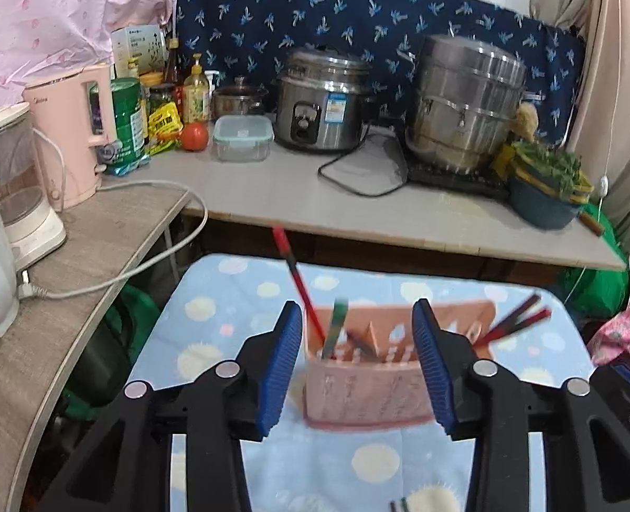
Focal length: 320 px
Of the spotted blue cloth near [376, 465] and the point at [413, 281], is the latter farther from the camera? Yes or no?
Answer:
yes
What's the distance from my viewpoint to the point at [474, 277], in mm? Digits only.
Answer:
772
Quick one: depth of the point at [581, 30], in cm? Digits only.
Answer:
61.7
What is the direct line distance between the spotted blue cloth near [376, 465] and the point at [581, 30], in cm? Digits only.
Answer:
136.3
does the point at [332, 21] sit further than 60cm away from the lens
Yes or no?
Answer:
yes
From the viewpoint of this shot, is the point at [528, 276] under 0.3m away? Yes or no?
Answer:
no
